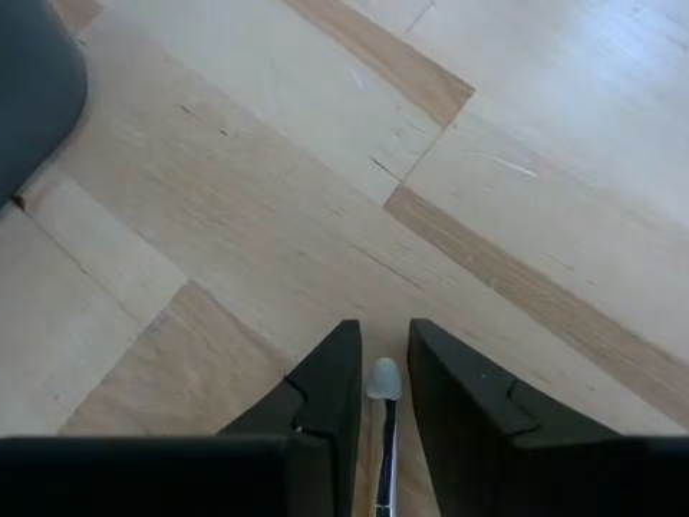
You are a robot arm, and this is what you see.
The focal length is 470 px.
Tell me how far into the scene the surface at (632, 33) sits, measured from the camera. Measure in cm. 11.9 centimetres
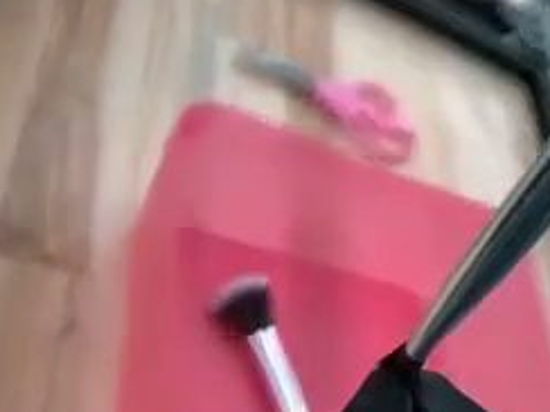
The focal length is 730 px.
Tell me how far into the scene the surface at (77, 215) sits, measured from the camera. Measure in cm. 32.0 centimetres
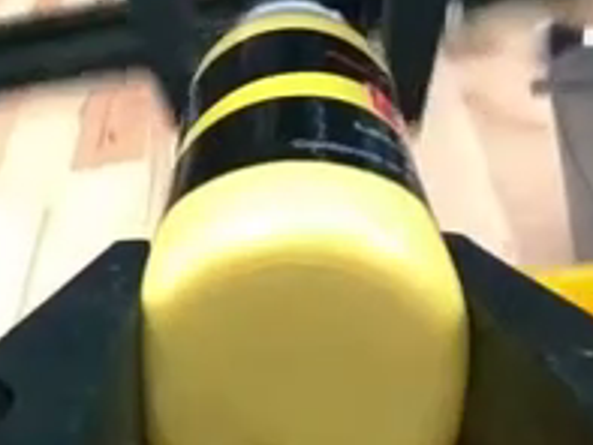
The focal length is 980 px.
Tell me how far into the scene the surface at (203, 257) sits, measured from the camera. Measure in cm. 9.0 centimetres
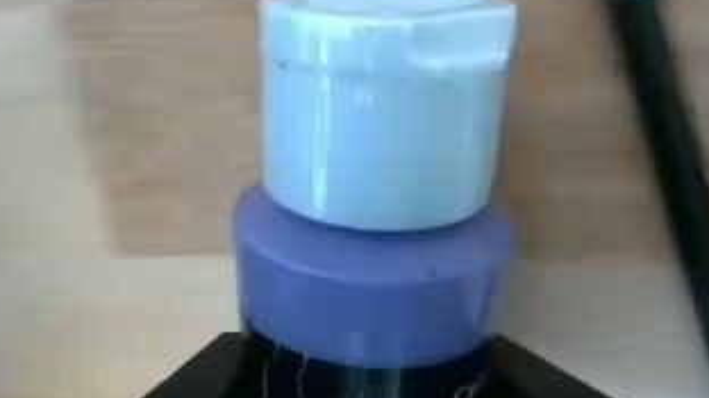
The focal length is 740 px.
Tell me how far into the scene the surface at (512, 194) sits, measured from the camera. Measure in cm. 11.0 centimetres
